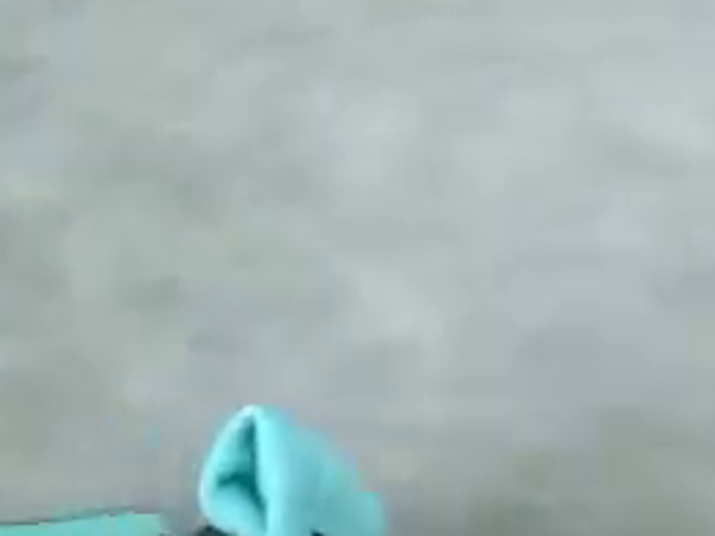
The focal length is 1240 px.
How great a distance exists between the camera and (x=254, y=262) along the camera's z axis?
270 mm

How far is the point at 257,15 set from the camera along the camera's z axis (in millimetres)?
279

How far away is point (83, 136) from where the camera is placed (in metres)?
0.264

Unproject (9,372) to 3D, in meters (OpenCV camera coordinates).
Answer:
(-0.071, 0.021, 0.251)

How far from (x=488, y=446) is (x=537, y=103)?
82 mm

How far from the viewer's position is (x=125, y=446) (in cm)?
25.5

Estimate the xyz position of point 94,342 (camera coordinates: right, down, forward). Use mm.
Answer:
(-55, 15, 257)

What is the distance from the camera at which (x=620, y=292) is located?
29.4cm

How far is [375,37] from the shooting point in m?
0.287

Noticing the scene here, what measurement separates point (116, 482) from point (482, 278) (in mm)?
94

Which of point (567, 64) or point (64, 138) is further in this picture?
point (567, 64)

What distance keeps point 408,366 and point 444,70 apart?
0.229 feet

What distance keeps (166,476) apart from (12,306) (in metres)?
0.047

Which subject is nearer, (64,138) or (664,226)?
(64,138)

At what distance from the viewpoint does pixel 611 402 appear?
0.948 ft

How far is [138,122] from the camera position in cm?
26.8

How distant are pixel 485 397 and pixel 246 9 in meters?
0.101

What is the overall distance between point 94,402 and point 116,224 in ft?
0.125

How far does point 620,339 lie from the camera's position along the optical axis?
0.958 feet

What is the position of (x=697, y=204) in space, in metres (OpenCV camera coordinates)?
(0.083, -0.015, 0.304)
